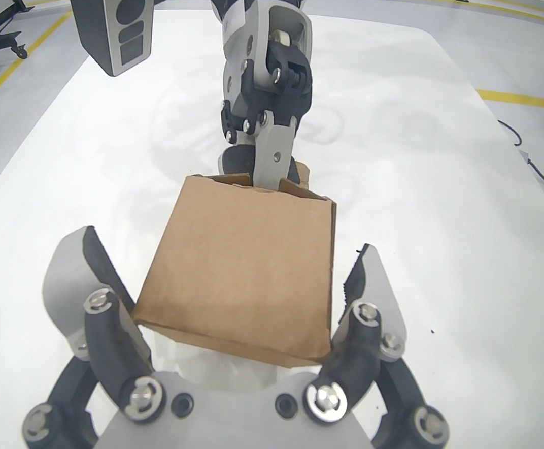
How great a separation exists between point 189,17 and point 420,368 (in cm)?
60.8

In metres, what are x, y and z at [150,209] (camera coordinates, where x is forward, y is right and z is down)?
(0.208, -0.110, -0.014)

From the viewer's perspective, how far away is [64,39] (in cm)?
169.4

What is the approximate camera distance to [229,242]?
0.358ft

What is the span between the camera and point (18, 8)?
2069mm

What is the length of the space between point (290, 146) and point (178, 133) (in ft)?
0.542

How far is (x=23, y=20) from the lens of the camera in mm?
1980

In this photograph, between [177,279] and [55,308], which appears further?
[177,279]

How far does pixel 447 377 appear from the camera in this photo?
0.544 feet

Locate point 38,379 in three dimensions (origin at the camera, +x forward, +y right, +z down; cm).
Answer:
(12.7, -15.1, 10.2)

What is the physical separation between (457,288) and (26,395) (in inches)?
12.57

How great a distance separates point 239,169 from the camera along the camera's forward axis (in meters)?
0.169

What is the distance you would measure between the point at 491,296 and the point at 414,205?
95 mm

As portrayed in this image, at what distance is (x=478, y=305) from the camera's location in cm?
19.8

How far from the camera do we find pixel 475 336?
18.4 centimetres

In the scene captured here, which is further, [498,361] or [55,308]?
[498,361]

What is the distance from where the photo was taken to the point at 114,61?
129mm

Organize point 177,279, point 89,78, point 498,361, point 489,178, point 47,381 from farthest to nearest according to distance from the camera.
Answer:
point 89,78 > point 489,178 > point 498,361 > point 47,381 > point 177,279

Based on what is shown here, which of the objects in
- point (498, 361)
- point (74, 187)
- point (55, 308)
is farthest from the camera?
point (74, 187)

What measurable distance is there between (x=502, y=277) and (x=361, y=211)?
0.126m

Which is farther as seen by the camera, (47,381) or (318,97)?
(318,97)

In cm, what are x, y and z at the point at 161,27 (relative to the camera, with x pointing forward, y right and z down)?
(40.4, -19.3, -35.1)

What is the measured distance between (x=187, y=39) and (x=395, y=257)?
17.49 inches
